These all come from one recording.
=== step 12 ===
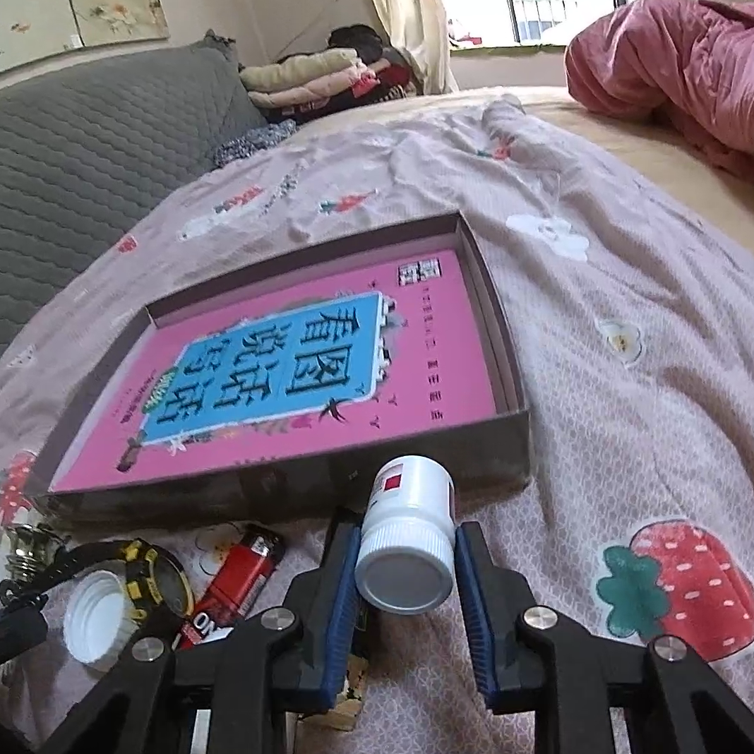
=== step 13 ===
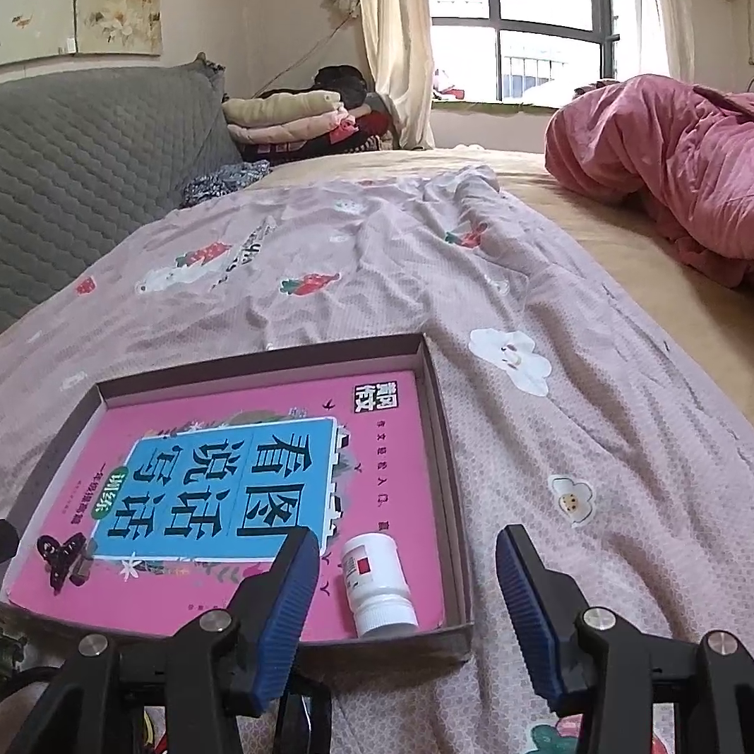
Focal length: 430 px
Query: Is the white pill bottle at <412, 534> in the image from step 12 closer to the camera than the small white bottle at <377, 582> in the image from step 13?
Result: Yes.
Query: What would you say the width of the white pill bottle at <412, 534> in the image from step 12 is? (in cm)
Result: Approximately 2.4 cm.
